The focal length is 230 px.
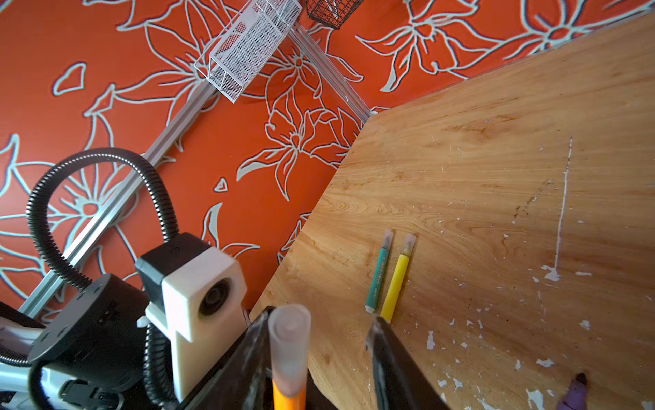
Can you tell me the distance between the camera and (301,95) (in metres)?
0.738

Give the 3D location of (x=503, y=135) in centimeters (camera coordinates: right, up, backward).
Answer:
(28.7, 9.2, -35.8)

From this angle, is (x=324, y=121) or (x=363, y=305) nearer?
(x=363, y=305)

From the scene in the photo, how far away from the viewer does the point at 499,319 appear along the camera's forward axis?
237 millimetres

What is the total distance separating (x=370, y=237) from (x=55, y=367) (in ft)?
1.349

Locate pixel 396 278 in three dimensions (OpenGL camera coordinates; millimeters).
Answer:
(115, -113, -343)

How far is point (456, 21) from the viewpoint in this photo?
18.08 inches

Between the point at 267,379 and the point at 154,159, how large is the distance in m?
0.586

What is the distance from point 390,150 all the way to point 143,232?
647mm

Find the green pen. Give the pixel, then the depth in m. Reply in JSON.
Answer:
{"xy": [379, 281], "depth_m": 0.369}

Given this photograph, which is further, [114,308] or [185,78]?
[185,78]

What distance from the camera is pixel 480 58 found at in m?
0.485

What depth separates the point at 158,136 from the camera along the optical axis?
55.3 cm

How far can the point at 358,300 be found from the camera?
39.1 cm

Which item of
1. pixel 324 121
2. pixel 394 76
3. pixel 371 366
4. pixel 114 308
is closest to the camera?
pixel 114 308

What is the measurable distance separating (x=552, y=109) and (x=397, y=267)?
0.982ft

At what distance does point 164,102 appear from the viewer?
57.5 centimetres

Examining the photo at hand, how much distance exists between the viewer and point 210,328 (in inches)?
4.52
